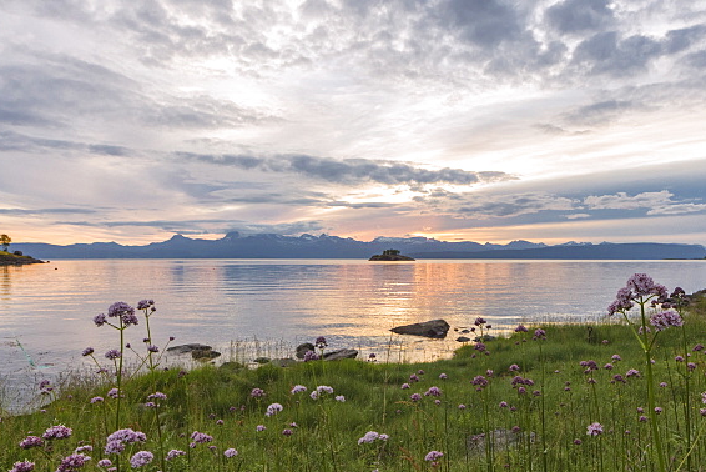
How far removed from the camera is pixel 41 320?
37564 mm

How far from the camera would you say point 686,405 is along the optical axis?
10.9 ft

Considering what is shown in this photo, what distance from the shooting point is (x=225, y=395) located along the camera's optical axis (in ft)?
45.3

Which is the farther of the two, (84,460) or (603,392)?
(603,392)

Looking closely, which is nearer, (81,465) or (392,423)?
(81,465)

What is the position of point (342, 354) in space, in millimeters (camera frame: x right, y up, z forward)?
(-306, -5671, 21931)

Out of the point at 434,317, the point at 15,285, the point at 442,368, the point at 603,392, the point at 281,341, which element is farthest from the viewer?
the point at 15,285

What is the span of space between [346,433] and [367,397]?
3.88m

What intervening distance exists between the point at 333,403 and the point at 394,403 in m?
1.56

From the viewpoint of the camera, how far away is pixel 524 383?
4.47m

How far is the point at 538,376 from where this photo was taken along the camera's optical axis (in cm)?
1174

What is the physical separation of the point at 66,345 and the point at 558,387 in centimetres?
2644

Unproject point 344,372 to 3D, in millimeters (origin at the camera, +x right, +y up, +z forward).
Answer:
(-155, -5060, 16906)

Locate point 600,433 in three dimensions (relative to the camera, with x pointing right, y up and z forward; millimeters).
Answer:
(1891, -1526, 3235)

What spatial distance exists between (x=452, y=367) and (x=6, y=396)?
14622 mm

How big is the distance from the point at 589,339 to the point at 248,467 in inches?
639

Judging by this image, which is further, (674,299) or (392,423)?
(392,423)

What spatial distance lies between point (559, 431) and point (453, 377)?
10.6 m

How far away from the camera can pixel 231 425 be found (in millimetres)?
10205

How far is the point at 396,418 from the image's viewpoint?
35.1ft

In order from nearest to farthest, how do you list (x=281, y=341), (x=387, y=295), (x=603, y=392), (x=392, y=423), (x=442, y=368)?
(x=603, y=392)
(x=392, y=423)
(x=442, y=368)
(x=281, y=341)
(x=387, y=295)

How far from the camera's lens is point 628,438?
5388 mm

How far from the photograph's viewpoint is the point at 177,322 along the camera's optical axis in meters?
37.6
